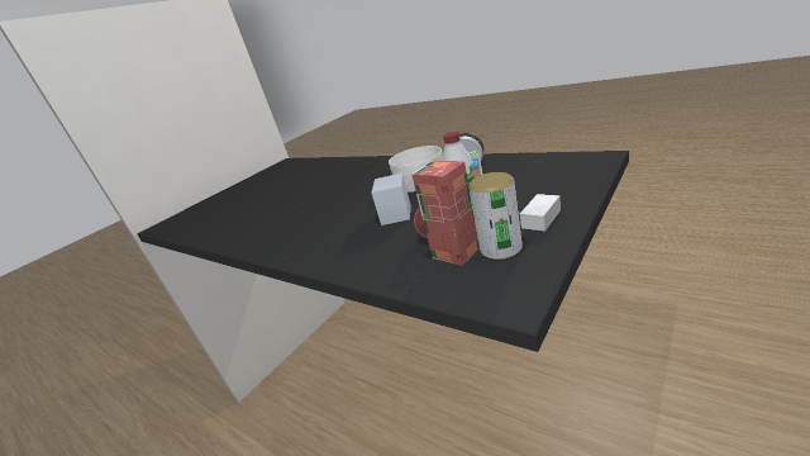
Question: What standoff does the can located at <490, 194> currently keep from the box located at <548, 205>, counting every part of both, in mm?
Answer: 36mm

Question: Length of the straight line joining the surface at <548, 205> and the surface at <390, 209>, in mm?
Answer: 305mm

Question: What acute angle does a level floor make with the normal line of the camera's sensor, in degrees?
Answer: 26°

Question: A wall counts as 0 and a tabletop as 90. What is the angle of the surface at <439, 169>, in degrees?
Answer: 89°

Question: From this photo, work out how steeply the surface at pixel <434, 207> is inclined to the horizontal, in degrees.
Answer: 90°

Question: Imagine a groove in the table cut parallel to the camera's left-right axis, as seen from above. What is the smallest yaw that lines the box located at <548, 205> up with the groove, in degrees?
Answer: 52°

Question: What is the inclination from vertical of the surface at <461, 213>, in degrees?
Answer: 0°

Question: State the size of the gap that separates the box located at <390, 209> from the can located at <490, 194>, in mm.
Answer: 201mm

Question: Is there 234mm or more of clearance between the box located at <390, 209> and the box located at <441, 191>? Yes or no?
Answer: No

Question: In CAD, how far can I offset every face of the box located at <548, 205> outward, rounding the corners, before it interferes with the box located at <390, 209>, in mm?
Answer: 233mm

